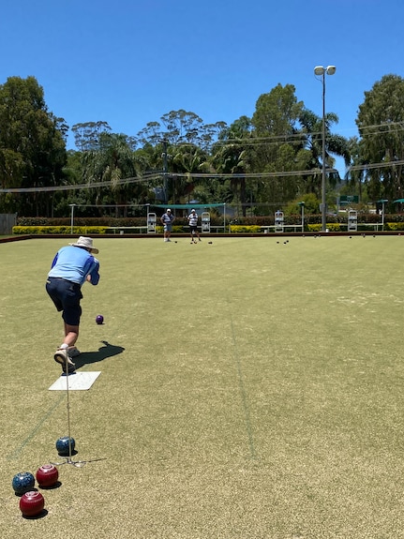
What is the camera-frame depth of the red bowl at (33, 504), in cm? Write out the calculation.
Edge pixels: (31, 491), (31, 518)
Actual size across the view ≈ 14.3 cm
Apparent size = 518 - 491 = 27 px
Focal length ≈ 520 px
Distance from the camera = focal length · actual size / apparent size = 520 · 14.3 / 27 = 275.4 cm
